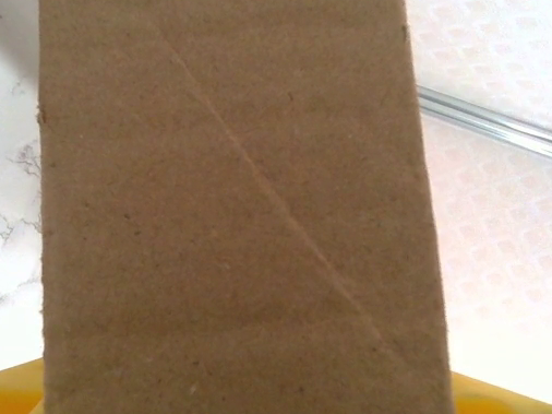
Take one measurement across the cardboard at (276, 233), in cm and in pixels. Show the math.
Real size ≈ 5.4 cm
Edges: (43, 237), (434, 231)
Size in pixels = √((434 − 43)² + (237 − 231)²) = 391 px
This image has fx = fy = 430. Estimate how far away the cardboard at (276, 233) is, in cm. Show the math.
Distance = focal length × real size ÷ size in pixels = 430 × 5.4 ÷ 391 = 5.9 cm
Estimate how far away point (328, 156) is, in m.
0.06
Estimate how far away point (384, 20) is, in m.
0.06
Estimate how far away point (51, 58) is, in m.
0.06
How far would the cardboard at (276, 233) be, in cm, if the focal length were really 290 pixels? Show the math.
Distance = focal length × real size ÷ size in pixels = 290 × 5.4 ÷ 391 = 4.0 cm
